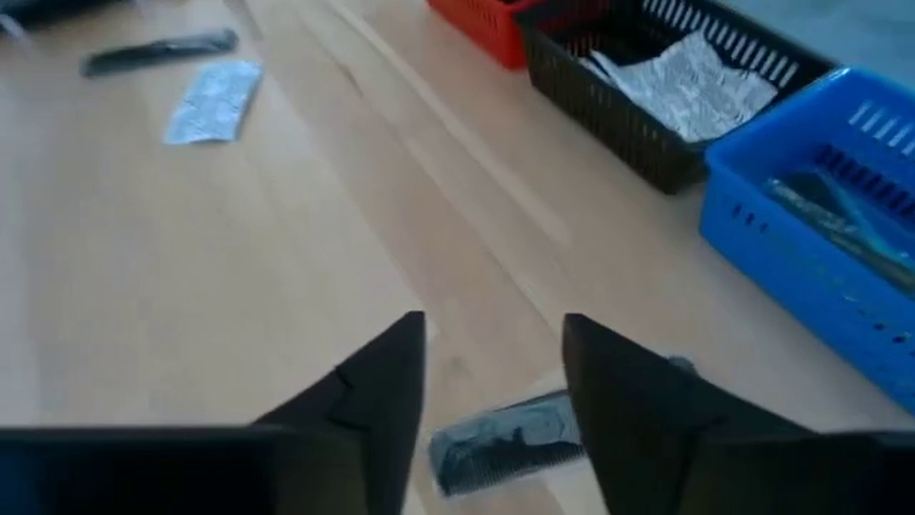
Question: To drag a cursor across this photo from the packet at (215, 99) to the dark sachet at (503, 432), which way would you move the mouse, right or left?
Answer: right

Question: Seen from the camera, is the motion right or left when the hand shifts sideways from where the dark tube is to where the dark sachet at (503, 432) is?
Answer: right

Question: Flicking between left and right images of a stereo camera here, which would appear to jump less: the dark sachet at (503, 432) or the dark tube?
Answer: the dark tube

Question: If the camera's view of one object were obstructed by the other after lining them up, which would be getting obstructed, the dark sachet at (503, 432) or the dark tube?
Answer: the dark tube

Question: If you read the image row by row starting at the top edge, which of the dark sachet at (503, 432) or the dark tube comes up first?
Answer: the dark tube

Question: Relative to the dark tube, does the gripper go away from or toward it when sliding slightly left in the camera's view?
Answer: toward

